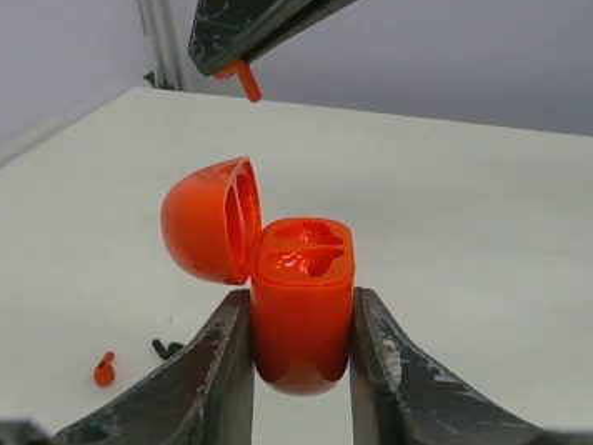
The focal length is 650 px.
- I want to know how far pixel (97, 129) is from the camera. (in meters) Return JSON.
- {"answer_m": 0.794}
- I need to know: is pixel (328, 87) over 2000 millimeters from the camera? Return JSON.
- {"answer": false}
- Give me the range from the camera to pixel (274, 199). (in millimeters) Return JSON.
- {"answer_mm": 619}
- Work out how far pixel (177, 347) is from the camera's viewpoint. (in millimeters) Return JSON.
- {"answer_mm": 449}
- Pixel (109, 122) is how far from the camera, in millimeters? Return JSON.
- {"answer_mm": 811}
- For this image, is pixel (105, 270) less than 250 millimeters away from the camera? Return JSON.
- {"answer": false}
